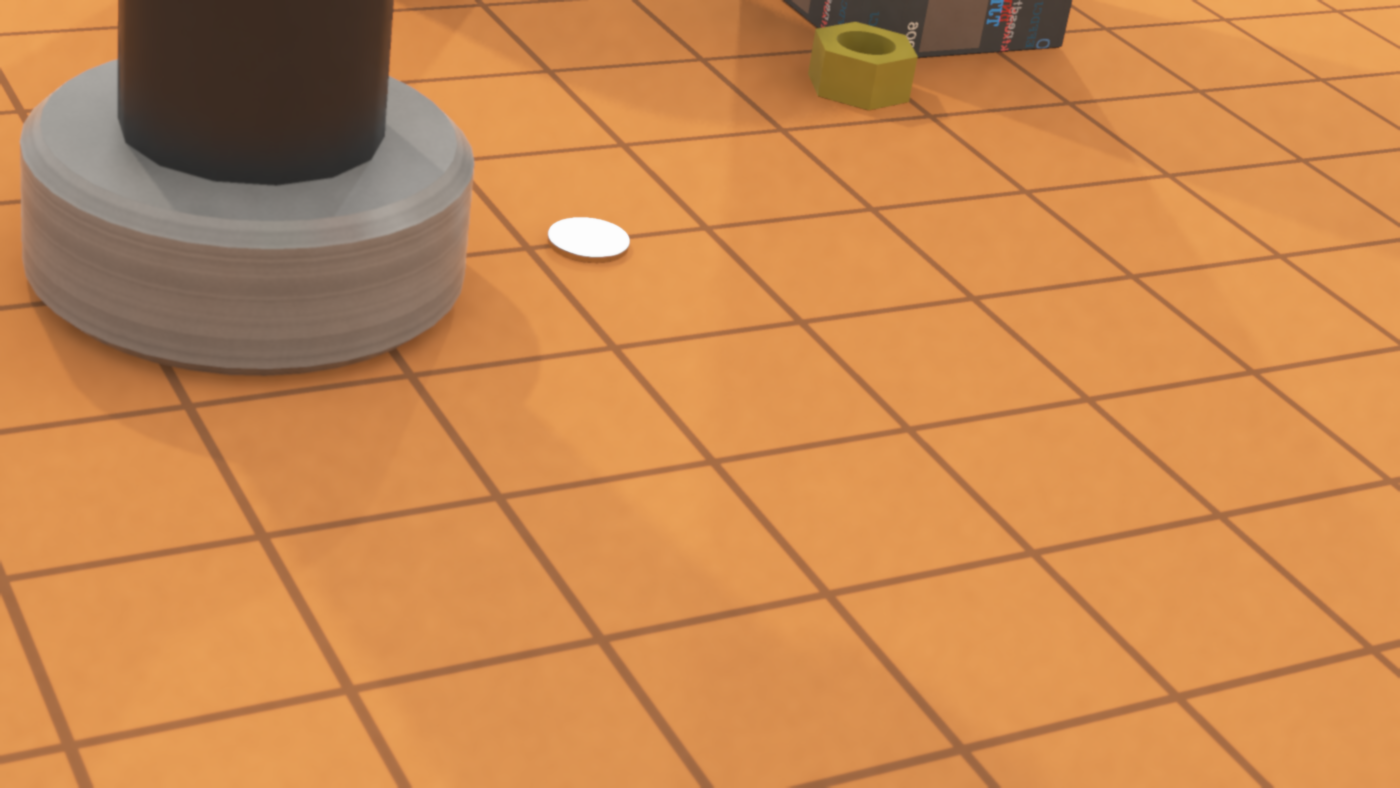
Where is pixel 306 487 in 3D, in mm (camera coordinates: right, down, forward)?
(-74, 18, 433)

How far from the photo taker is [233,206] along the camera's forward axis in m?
0.451

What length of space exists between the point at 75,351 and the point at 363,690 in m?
0.121

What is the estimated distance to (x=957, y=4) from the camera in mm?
655

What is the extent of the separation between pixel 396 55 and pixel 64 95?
14.2cm

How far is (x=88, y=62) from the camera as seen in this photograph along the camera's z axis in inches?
22.97

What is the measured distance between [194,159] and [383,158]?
0.132 ft

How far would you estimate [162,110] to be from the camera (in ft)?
1.494

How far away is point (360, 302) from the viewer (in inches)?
18.19

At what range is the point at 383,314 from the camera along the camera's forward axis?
468 mm

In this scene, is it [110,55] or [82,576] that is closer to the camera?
[82,576]

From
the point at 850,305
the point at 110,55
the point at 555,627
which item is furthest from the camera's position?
the point at 110,55

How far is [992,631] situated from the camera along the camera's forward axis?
1.386 feet

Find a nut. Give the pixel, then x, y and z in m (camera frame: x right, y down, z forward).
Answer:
[862,66], at (0.043, -0.088, 0.617)

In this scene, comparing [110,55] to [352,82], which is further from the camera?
[110,55]

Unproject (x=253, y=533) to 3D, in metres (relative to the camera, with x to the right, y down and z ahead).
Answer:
(-0.081, 0.025, 0.418)

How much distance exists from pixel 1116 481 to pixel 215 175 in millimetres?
192

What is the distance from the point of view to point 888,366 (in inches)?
19.79
